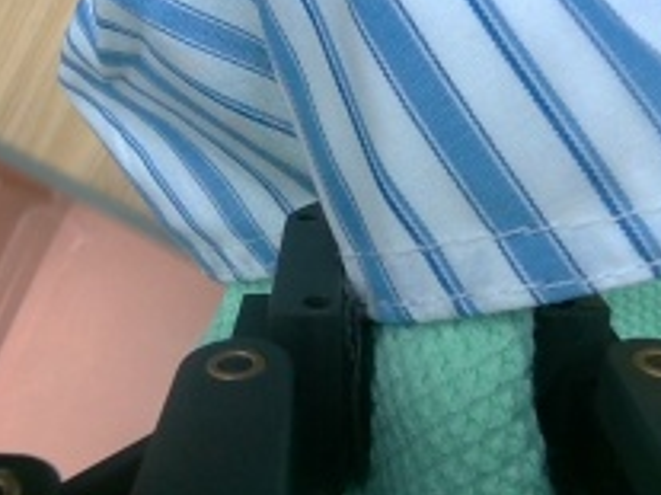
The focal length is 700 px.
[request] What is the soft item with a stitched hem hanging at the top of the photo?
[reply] It is a piece of cloth.
[request] Distance from camera to pixel [174, 352] minus distance to pixel [461, 183]: what is it?
[reply] 23.3 cm.
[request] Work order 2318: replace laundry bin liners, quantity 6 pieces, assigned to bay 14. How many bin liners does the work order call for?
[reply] The work order calls for 6 pieces.
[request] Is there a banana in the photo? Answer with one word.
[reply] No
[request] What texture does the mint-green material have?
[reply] A bumpy waffle-like weave
[request] In this picture, how far from the camera is pixel [659, 161]?
[reply] 7.3 cm.
